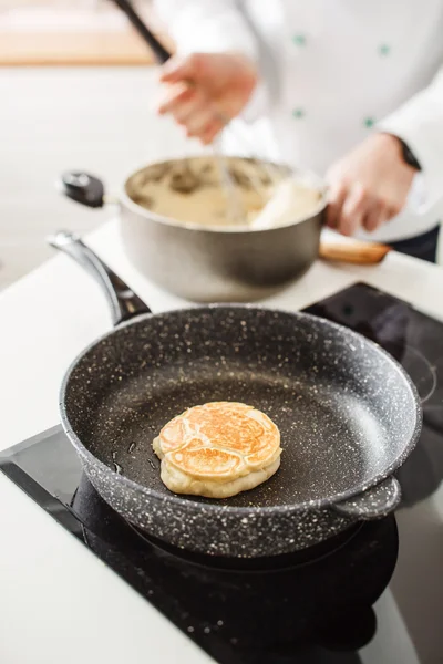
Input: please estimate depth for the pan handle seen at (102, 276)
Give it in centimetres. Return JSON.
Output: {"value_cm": 93.5}
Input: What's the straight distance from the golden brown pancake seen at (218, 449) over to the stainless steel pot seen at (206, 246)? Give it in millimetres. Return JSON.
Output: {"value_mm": 249}
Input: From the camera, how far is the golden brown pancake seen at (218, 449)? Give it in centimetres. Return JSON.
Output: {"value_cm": 75.7}
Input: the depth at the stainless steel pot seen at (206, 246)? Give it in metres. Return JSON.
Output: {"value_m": 0.939}
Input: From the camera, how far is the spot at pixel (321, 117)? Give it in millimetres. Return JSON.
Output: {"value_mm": 1254}
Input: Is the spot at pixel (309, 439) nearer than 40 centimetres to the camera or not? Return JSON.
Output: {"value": false}
